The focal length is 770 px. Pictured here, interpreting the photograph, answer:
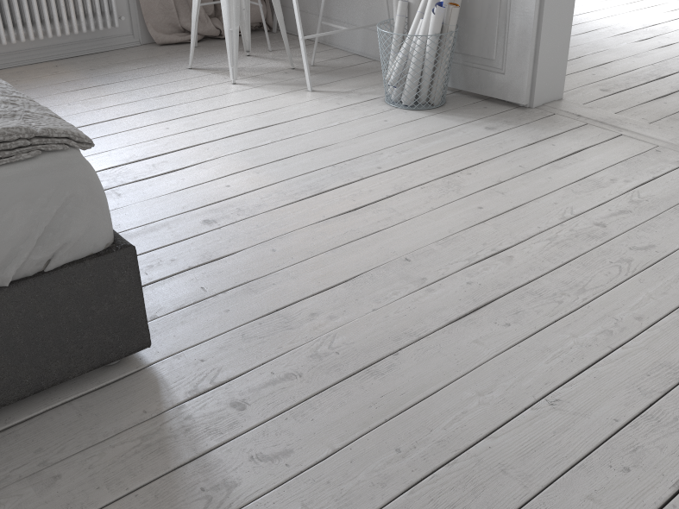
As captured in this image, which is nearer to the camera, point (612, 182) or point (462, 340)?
point (462, 340)

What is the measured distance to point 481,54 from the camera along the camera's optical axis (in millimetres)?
3536

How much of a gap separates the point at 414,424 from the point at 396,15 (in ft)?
7.81

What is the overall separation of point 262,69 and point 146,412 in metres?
2.75

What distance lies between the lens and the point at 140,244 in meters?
2.41

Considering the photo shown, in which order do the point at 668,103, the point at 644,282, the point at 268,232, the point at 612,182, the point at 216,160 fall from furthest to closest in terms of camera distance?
the point at 668,103, the point at 216,160, the point at 612,182, the point at 268,232, the point at 644,282

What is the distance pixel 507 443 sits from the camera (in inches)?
63.1

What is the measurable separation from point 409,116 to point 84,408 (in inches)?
84.5

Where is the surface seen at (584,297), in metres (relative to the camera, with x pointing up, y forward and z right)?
(-0.12, 2.09, 0.68)

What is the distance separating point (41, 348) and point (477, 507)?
0.98 metres

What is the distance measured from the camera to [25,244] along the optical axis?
5.14 ft

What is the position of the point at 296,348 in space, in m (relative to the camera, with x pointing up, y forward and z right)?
(-0.23, 1.91, -0.11)

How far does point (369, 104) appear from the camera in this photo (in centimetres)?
358

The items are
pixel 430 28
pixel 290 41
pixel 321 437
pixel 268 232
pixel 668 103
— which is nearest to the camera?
pixel 321 437

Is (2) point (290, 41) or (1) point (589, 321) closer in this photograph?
(1) point (589, 321)

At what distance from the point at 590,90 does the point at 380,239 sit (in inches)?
75.1

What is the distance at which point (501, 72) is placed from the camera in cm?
350

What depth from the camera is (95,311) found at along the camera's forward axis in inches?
68.4

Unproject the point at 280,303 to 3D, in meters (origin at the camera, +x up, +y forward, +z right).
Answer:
(-0.13, 2.10, -0.16)

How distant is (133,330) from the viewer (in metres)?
1.82

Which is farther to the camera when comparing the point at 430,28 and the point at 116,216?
the point at 430,28

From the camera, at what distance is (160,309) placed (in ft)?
6.85

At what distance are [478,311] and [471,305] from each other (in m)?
0.03
